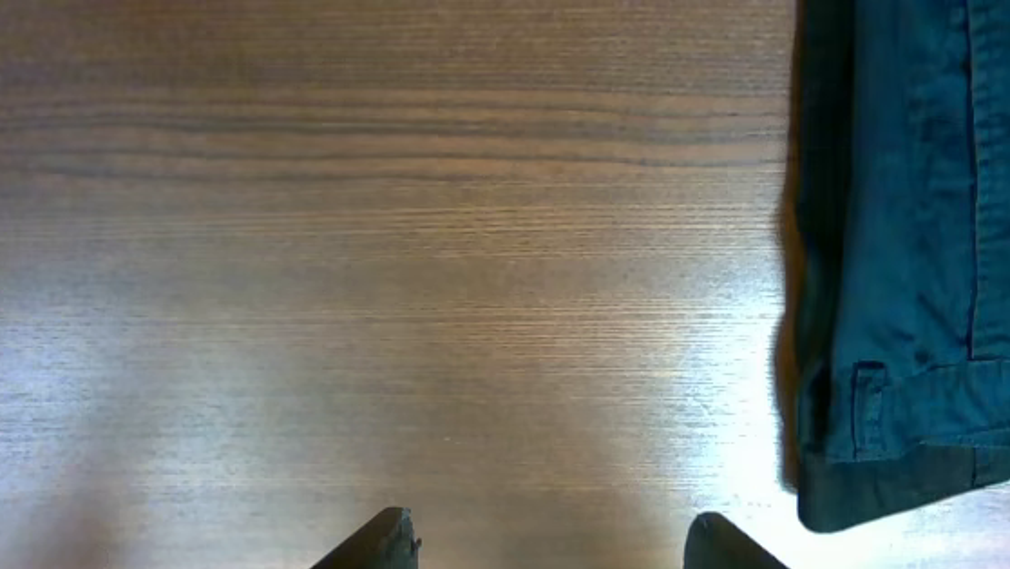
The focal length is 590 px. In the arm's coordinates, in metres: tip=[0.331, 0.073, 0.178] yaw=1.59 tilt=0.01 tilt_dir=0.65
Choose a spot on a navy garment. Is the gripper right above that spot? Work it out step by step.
Navy garment: at (954, 236)
Where the gripper would land: (548, 225)
Offset right in the image ≈ 0.171 m
Offset up in the image ≈ 0.002 m
Image right, in the arm's axes = (cos(yaw), sin(yaw)) = (cos(1.59), sin(1.59)) = (-0.019, 1.000)
Image up, in the arm's axes = (-sin(yaw), cos(yaw)) = (-1.000, -0.019)
Move = offset right * image right + offset up * image up = 0.171 * (-0.019, 1.000) + 0.002 * (-1.000, -0.019) = (-0.005, 0.171) m
New position = tip + move = (0.331, 0.073) + (-0.005, 0.171) = (0.326, 0.244) m
Length of the move = sqrt((-0.005)^2 + 0.171^2) = 0.171 m
Lined up (within 0.02 m)? 0.171 >= 0.02, so no
